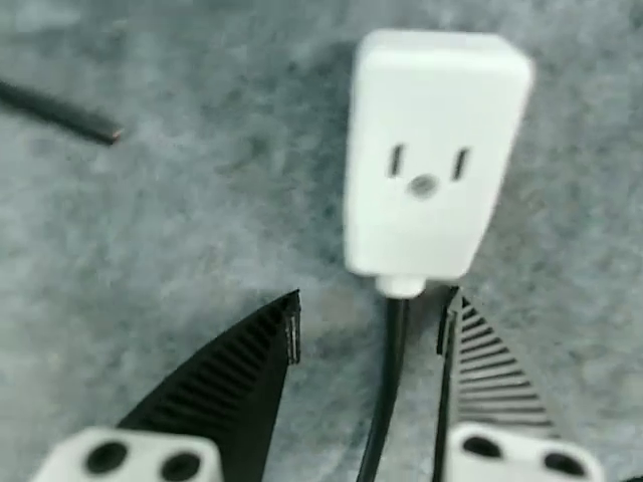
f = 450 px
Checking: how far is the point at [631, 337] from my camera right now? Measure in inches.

4.8 inches.

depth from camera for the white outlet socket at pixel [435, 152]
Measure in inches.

3.3 inches.

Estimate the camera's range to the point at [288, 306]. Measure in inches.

4.6 inches.

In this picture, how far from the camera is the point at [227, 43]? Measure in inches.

3.9 inches.

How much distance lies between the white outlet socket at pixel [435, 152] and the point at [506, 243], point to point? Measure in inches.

1.7 inches.

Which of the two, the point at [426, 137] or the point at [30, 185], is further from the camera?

The point at [30, 185].

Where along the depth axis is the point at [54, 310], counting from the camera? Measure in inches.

5.1 inches.

